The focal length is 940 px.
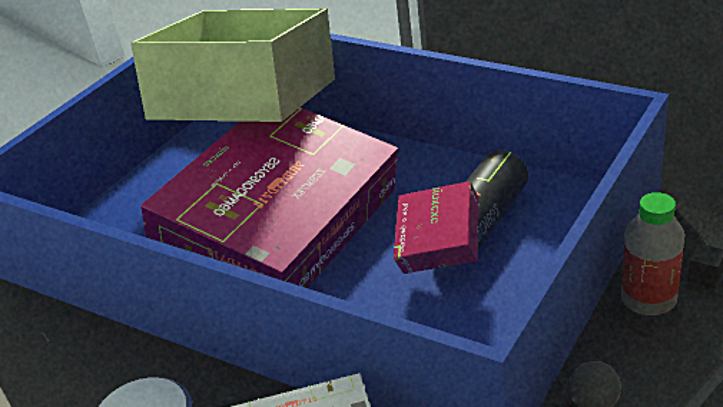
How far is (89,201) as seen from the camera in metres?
1.111

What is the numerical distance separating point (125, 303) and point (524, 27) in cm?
82.2

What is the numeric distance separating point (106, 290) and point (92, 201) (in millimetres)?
224

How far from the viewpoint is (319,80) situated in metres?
1.075

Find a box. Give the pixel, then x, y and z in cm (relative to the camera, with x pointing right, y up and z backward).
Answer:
[437, 228], at (7.1, -2.3, -88.1)

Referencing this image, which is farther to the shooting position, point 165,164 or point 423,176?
point 165,164

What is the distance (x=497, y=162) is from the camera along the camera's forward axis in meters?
0.985

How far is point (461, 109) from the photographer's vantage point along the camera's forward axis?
107.0 cm

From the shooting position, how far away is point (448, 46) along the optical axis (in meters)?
1.622

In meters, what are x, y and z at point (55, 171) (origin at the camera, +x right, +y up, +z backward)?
(-0.334, 0.035, -1.058)

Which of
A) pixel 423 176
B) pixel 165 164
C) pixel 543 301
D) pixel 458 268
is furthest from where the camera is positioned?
pixel 165 164

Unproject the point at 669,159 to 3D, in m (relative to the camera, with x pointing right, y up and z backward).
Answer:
(0.459, 0.066, -1.384)

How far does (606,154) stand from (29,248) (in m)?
0.598

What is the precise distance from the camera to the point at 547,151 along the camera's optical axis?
1.038 metres

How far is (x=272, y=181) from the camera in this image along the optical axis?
96.9 cm

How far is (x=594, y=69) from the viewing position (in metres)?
1.406

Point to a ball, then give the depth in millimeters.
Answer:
(594,387), 748 millimeters

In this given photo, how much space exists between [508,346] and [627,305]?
231 millimetres

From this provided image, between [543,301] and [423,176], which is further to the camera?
[423,176]
